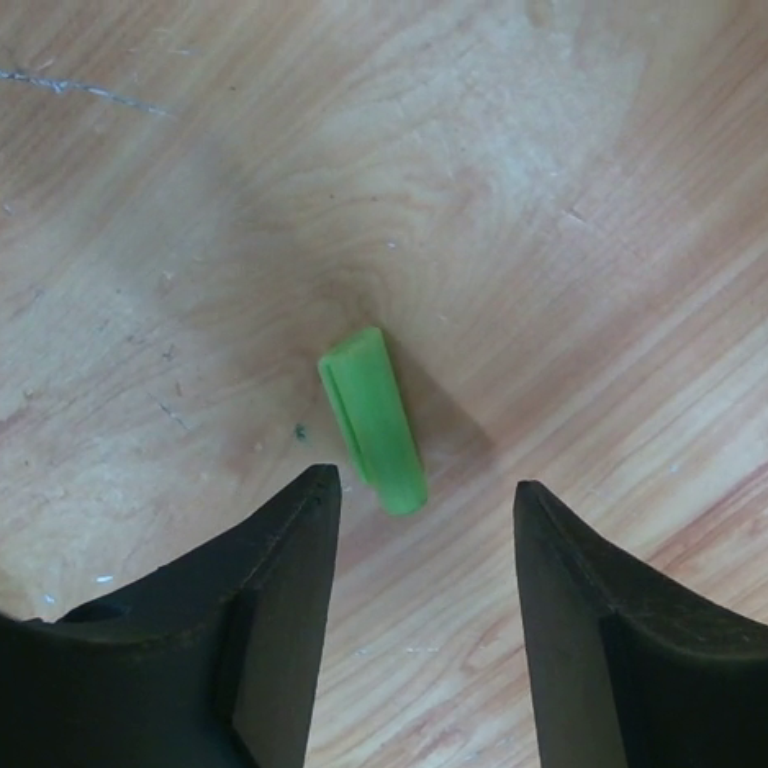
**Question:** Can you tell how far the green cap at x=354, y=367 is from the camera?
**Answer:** about 141 millimetres

